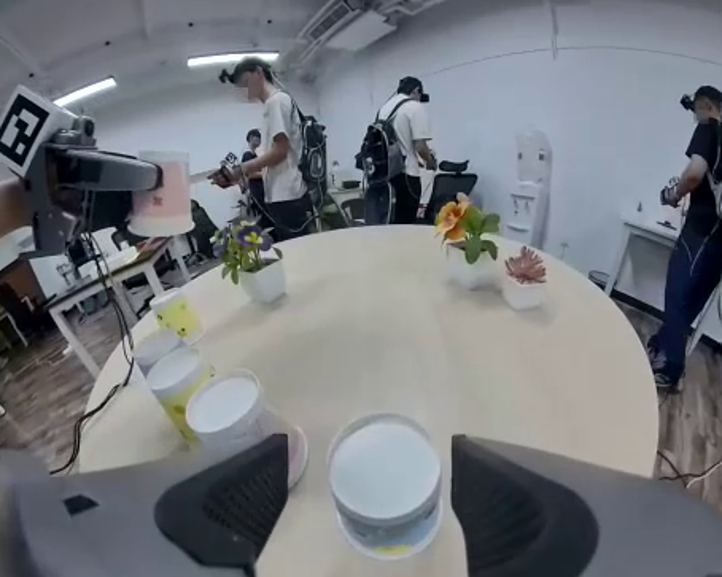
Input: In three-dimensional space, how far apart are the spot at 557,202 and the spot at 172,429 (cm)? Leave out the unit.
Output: 269.9
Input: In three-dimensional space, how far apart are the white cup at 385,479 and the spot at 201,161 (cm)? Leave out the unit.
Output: 503.4
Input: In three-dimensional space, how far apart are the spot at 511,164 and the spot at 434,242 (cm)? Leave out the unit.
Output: 216.7
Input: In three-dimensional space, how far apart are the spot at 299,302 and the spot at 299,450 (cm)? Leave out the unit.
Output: 27.3
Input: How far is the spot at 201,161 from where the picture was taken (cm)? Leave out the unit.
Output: 358.7
